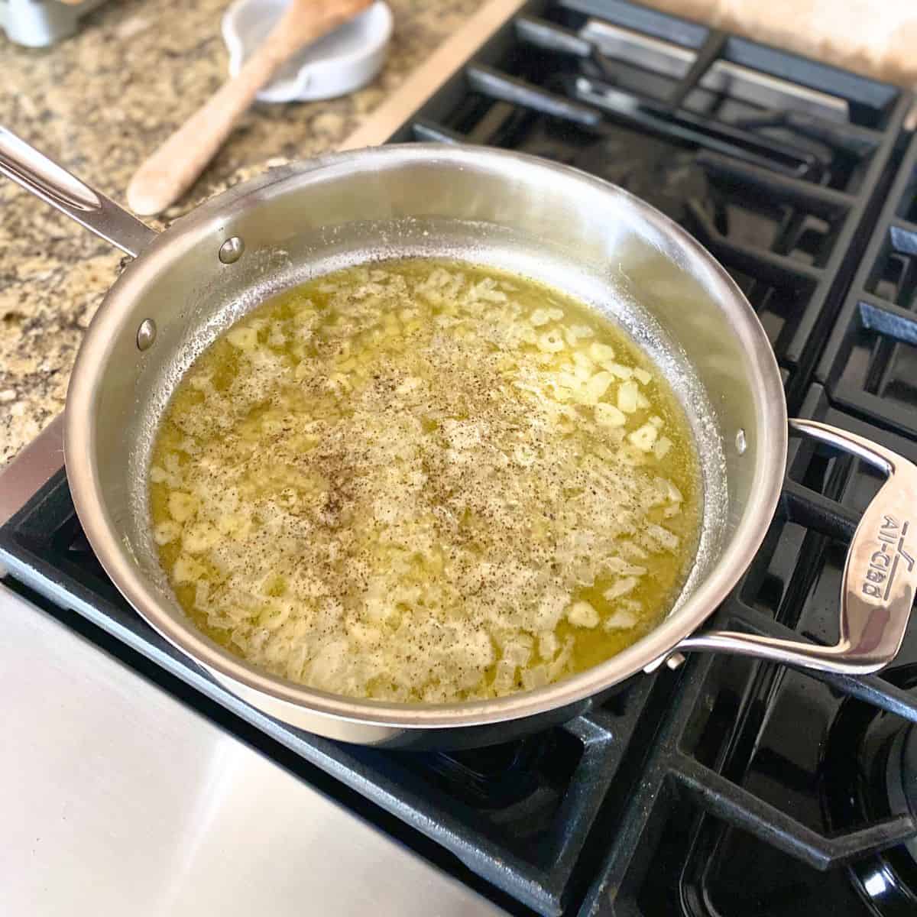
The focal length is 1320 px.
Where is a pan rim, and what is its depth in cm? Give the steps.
Location: (422, 711)
Edges: (64, 430), (779, 490)
Size in the image = sqrt((779 - 64)^2 + (490 - 430)^2) = 718 px
Actual size: about 28.3 cm
Depth = focal length * actual size / size in the image = 1320 * 28.3 / 718 = 52.0 cm
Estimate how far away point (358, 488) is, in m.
0.62
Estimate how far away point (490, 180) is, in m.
0.67
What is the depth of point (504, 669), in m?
0.57
